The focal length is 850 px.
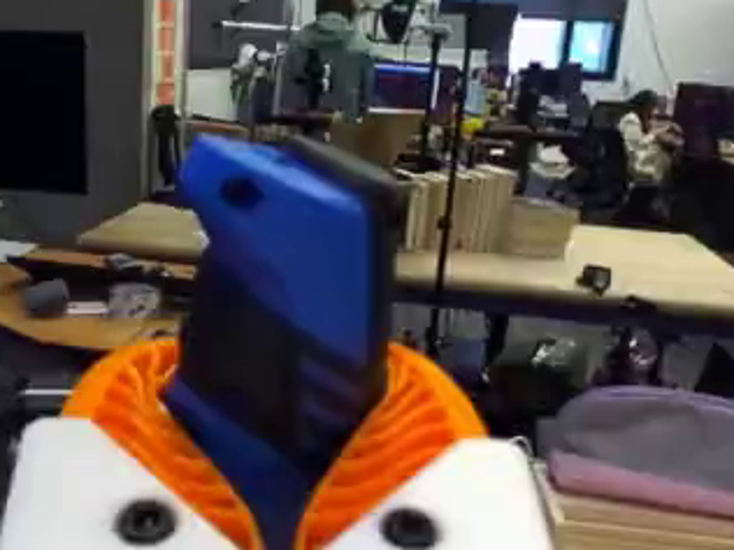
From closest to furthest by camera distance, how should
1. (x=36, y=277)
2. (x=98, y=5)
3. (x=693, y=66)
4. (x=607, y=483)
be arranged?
(x=607, y=483) < (x=36, y=277) < (x=98, y=5) < (x=693, y=66)

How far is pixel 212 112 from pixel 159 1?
6.737 feet

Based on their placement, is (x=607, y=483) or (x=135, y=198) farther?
(x=135, y=198)

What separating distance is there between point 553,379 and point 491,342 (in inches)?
17.54

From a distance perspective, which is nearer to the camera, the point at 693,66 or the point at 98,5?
the point at 98,5

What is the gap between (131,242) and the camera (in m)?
2.071

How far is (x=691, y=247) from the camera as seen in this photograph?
2799 millimetres

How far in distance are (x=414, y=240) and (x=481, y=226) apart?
0.237 meters

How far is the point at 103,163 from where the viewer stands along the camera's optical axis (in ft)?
9.451

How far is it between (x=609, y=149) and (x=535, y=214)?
3.693 metres

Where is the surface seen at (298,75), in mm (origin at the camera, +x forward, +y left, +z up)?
(3813, 312, 896)

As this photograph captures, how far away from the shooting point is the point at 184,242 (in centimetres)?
212.2

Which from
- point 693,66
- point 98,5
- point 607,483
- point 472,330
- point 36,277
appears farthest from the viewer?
point 693,66

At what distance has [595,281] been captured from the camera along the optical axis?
219.5 centimetres

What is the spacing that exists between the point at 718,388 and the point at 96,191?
2.043 meters

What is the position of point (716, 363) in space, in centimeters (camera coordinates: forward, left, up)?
(252.3, -96.7, -24.9)

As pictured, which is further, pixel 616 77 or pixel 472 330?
pixel 616 77

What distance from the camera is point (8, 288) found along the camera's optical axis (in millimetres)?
1606

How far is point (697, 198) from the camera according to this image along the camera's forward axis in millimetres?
5504

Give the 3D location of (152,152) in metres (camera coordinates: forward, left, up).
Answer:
(2.939, 0.759, 0.436)

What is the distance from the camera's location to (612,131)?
19.315 feet

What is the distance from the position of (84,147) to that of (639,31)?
5350 millimetres

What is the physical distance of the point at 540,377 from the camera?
117.75 inches
